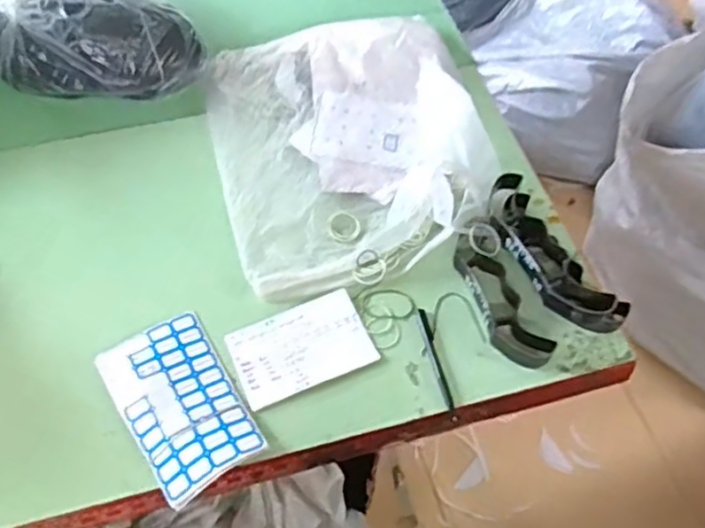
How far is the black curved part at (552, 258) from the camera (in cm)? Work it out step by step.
Opposite edges: (493, 184), (616, 330)
Actual span across the view ≈ 23.6 cm
Apparent span = √((616 − 493)² + (330 − 184)²) = 191 px
Focal length ≈ 680 px
Depth = focal length × actual span ÷ apparent span = 680 × 23.6 ÷ 191 = 84.0 cm
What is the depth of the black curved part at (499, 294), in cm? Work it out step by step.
Opposite edges: (459, 235), (547, 362)
Actual span across the view ≈ 19.0 cm
Apparent span = √((547 − 459)² + (362 − 235)²) = 155 px
Depth = focal length × actual span ÷ apparent span = 680 × 19.0 ÷ 155 = 83.4 cm
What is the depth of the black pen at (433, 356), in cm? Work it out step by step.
Opposite edges: (419, 308), (452, 415)
Actual span across the view ≈ 13.1 cm
Apparent span = √((452 − 419)² + (415 − 308)²) = 112 px
Depth = focal length × actual span ÷ apparent span = 680 × 13.1 ÷ 112 = 79.5 cm
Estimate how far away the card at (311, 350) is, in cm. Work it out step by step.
Opposite edges: (236, 375), (363, 323)
Actual span across the view ≈ 16.3 cm
Apparent span = √((363 − 236)² + (375 − 323)²) = 137 px
Depth = focal length × actual span ÷ apparent span = 680 × 16.3 ÷ 137 = 80.9 cm
